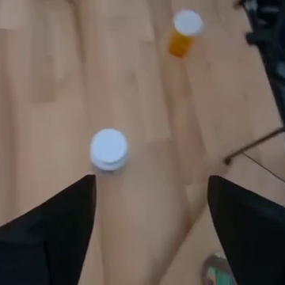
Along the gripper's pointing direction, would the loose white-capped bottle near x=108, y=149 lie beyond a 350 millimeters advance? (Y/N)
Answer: N
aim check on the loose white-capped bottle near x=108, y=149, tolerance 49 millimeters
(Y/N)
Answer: N
